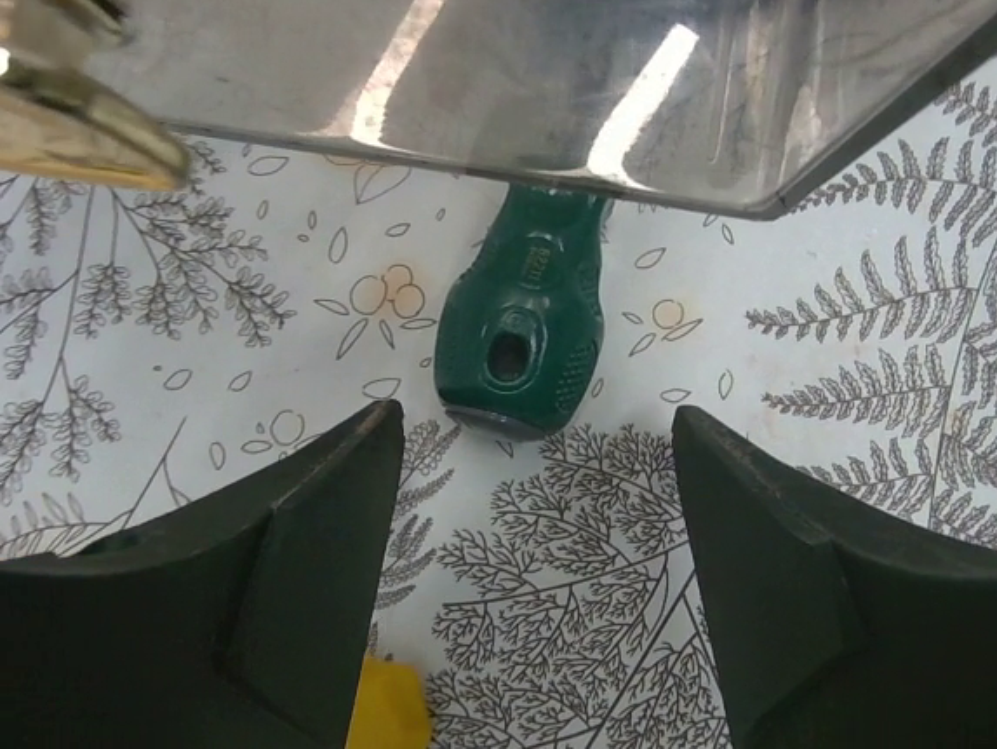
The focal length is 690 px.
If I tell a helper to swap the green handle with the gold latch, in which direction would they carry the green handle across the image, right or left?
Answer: Left.
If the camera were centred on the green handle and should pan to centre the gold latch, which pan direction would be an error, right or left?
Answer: Right.
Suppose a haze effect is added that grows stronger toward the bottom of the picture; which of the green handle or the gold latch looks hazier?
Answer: The green handle.
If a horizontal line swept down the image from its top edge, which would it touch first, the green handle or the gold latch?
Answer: The gold latch.
